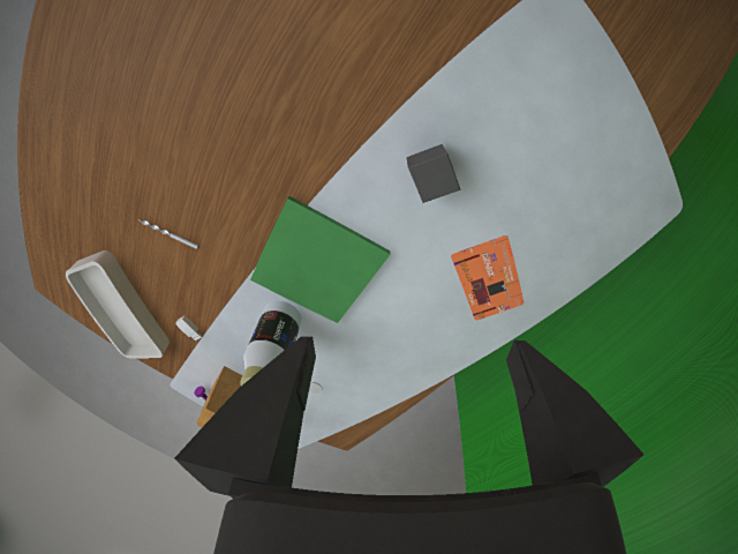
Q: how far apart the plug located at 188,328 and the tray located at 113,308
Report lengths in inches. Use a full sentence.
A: The plug located at 188,328 and the tray located at 113,308 sit about 5.3 inches from each other.
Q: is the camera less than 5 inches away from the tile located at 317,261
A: no
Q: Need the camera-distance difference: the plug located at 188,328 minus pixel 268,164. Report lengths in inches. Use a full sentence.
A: Relative to pixel 268,164, the plug located at 188,328 is further back by 4.4 inches.
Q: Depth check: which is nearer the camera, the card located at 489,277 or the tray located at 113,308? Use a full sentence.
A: In the comparison between the card located at 489,277 and the tray located at 113,308, the closer to the camera is the card.
